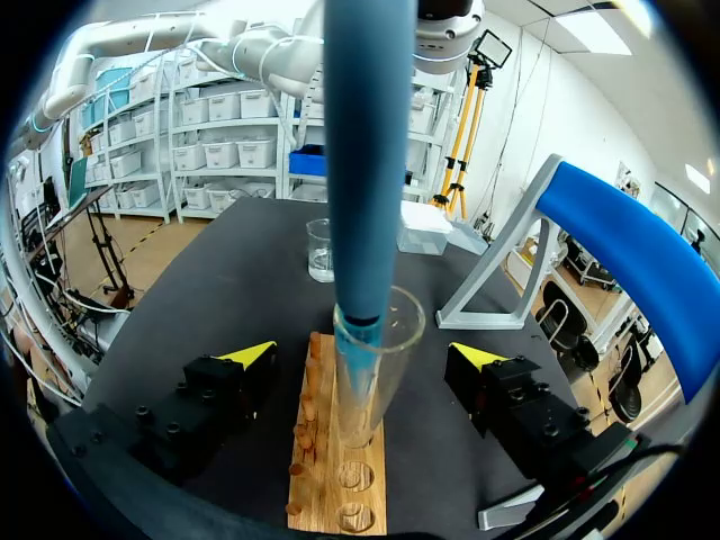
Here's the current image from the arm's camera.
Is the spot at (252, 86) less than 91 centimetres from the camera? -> No
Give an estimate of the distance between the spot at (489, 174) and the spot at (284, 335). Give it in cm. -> 254.6 centimetres
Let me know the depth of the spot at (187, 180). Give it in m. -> 1.881 metres
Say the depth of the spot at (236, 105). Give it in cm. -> 137.7 centimetres
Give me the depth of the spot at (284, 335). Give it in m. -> 0.276 metres
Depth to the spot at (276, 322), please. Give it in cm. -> 29.1 centimetres
